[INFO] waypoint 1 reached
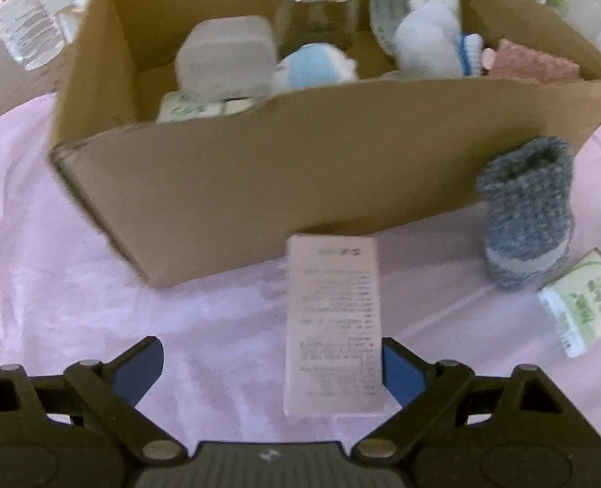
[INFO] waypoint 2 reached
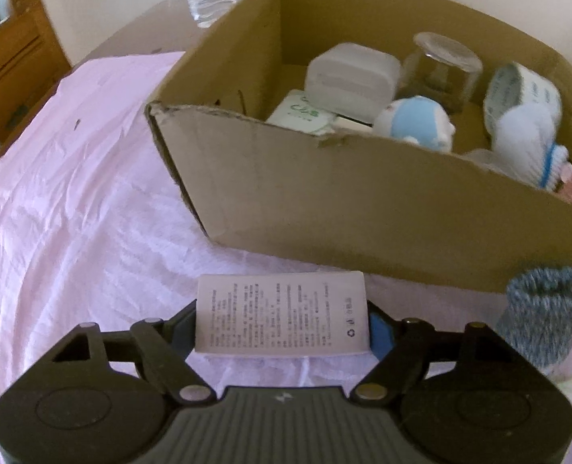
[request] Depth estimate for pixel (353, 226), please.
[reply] 4.4 in.
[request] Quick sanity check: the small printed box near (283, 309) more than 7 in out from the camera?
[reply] No.
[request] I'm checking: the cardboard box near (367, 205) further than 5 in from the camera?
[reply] No.
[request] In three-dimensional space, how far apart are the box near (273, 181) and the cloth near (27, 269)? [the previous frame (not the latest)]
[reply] 6.3 in.
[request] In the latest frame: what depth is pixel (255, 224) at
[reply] 5.2 in.
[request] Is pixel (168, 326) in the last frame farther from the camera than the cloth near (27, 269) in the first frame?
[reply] No.
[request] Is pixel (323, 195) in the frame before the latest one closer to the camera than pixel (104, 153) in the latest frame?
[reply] Yes.
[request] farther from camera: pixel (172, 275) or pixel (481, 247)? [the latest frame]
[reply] Pixel (172, 275).
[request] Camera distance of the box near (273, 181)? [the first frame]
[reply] 4.7 in.
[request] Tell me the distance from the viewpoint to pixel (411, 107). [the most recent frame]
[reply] 5.3 in.
